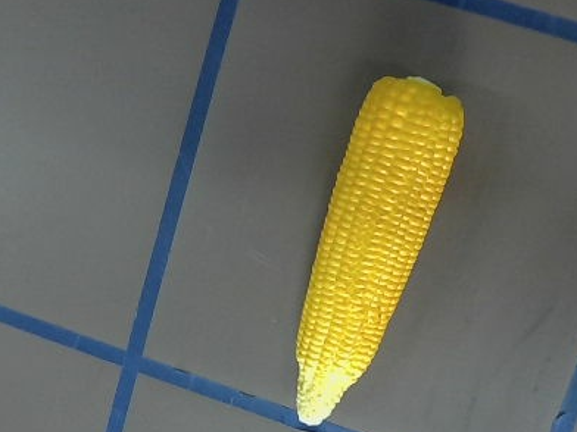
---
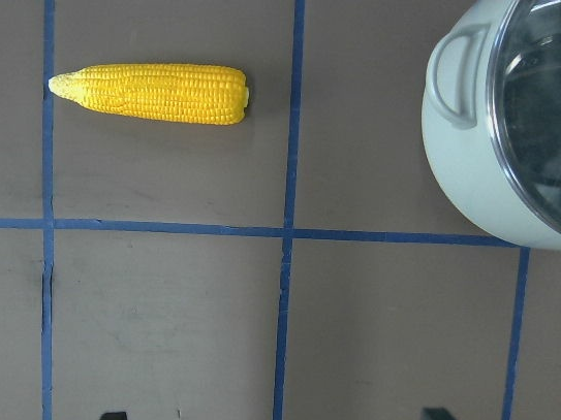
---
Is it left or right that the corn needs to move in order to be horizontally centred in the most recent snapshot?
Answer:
right
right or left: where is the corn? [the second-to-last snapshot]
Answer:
right
